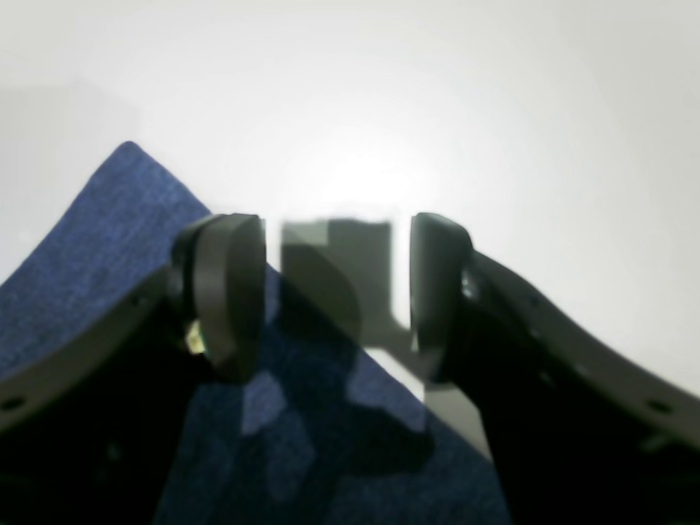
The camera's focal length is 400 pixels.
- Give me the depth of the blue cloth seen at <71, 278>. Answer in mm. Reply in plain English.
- The blue cloth seen at <71, 278> has a depth from the camera of 108 millimeters.
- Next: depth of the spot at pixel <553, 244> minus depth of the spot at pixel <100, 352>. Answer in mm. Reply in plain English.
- Measured from the camera, the spot at pixel <553, 244> sits behind the spot at pixel <100, 352> by 41 millimeters.
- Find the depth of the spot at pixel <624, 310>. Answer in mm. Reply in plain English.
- Seen from the camera, the spot at pixel <624, 310> lies at a depth of 105 millimeters.
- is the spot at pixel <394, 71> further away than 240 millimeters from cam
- No
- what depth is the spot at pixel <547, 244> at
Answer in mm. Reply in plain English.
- The spot at pixel <547, 244> sits 104 millimeters from the camera.
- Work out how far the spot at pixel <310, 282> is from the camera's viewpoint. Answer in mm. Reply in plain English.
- Along the camera's viewing axis, the spot at pixel <310, 282> is 108 millimeters out.
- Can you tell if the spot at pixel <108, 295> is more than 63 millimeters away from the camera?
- Yes
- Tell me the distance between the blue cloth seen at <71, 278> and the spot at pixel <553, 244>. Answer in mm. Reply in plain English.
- As the crow flies, the blue cloth seen at <71, 278> to the spot at pixel <553, 244> is 128 millimeters.
